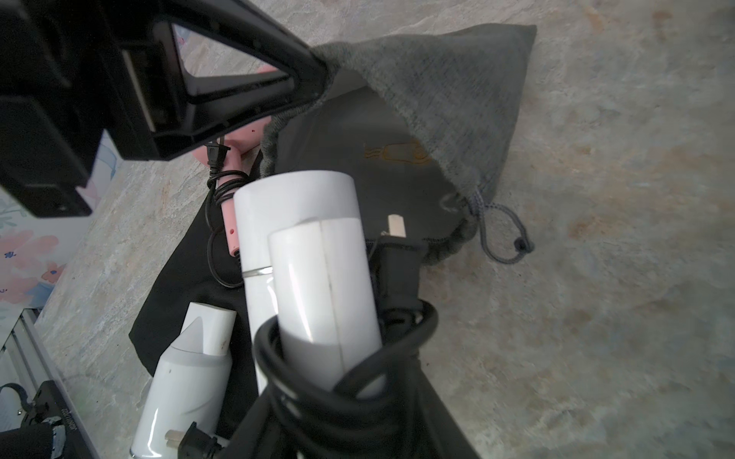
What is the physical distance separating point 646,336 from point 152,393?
1.250 ft

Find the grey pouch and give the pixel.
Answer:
(457, 99)

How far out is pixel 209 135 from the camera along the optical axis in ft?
0.369

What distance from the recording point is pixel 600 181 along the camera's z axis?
0.204m

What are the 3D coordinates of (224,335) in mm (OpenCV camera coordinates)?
(-125, 97, 254)

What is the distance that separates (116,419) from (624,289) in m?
0.551

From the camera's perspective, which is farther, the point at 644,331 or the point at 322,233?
the point at 644,331

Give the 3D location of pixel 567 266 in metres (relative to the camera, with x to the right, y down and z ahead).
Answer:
(0.167, 0.026, 0.198)

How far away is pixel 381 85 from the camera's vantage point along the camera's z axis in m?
0.106

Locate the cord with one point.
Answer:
[341, 397]

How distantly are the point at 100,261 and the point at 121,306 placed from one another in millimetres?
123

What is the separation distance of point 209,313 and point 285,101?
218 mm

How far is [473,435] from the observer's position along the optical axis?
19.1cm

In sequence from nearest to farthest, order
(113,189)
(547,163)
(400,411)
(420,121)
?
(400,411) < (420,121) < (547,163) < (113,189)

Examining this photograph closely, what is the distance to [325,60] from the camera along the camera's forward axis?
11.2cm

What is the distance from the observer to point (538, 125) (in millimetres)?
234

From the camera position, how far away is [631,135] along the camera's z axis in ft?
0.672

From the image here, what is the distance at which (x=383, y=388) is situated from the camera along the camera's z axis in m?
0.072

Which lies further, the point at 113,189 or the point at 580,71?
the point at 113,189

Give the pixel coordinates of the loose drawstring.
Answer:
[501, 234]

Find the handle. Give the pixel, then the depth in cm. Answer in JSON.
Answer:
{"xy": [322, 285], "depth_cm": 7.4}
